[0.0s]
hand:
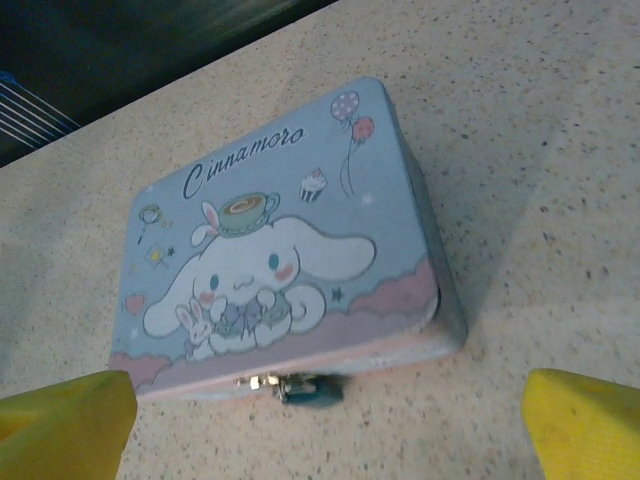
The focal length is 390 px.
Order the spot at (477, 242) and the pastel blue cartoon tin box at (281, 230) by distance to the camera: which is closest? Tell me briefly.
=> Closer: the pastel blue cartoon tin box at (281, 230)
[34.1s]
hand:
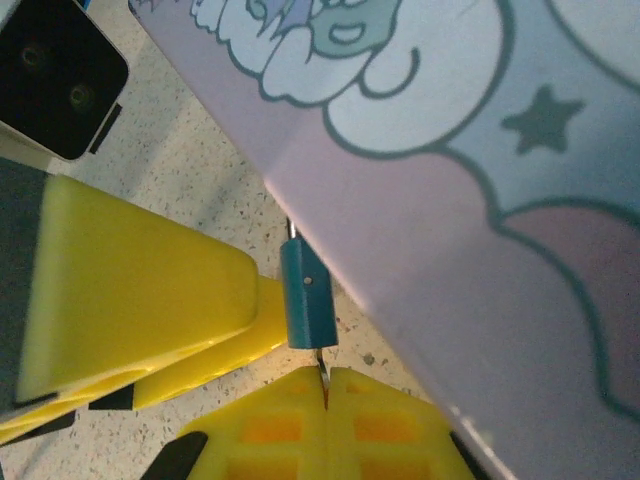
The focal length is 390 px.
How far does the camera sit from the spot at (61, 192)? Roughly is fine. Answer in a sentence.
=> Its depth is about 6 cm.
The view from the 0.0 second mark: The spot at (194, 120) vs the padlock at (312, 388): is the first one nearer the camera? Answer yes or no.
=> No
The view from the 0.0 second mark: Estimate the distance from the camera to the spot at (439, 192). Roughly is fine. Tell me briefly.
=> About 23 cm from the camera.
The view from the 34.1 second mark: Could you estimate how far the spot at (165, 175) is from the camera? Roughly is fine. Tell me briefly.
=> 23 cm, roughly.
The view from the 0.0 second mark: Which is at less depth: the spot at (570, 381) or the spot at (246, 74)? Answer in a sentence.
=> The spot at (570, 381) is nearer.
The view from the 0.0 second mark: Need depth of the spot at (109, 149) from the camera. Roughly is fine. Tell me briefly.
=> Close to 45 cm.
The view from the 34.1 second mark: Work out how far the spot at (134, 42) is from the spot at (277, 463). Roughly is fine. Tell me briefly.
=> 39 cm
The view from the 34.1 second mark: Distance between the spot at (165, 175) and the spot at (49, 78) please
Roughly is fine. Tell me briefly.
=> 12 cm
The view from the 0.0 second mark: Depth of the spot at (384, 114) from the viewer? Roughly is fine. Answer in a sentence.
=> I'd estimate 18 cm.
